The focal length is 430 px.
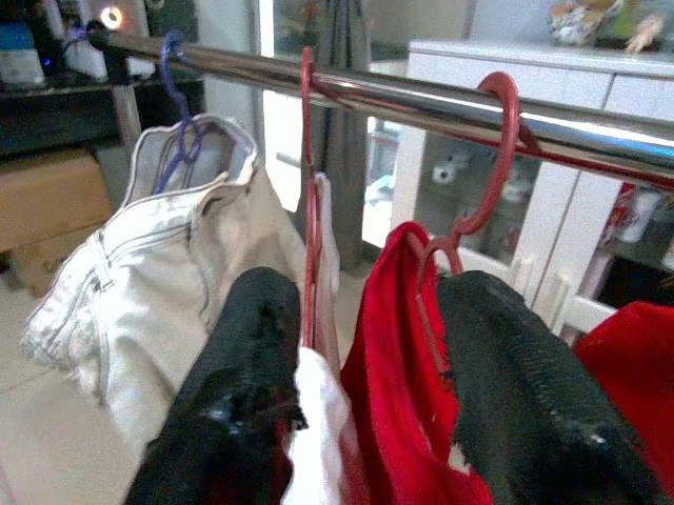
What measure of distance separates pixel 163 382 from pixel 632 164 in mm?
297

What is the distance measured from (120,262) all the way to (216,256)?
0.276 feet

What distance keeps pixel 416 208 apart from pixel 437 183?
0.074 m

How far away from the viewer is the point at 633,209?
71.5 centimetres

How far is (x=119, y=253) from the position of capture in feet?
0.921

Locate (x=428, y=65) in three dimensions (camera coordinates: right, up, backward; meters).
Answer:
(0.174, 0.345, -0.804)

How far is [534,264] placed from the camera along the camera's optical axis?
803 millimetres

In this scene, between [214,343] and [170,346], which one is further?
[170,346]

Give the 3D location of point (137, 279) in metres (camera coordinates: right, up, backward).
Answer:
(-0.136, -0.022, -0.289)

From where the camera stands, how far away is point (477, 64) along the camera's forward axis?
74.7 cm

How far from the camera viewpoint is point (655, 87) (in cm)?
58.9

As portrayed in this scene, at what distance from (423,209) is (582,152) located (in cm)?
79.8

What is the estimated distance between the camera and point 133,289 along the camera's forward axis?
11.23 inches

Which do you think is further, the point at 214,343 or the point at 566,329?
the point at 566,329

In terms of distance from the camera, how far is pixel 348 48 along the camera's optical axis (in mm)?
1171

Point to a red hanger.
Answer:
(508,144)

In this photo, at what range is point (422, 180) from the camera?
0.921 metres

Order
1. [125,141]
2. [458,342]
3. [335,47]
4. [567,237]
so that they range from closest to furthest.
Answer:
1. [458,342]
2. [125,141]
3. [567,237]
4. [335,47]
